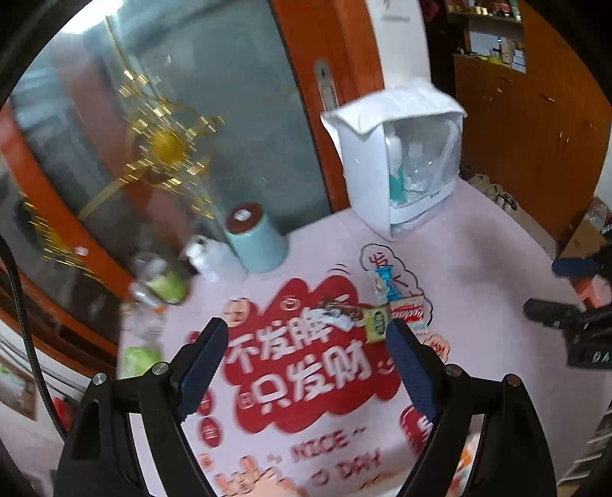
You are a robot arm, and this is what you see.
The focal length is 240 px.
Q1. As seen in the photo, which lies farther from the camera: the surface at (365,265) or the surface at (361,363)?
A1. the surface at (365,265)

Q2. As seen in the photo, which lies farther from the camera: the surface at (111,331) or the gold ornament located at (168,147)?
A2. the surface at (111,331)

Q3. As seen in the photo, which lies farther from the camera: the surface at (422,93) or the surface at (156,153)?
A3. the surface at (156,153)

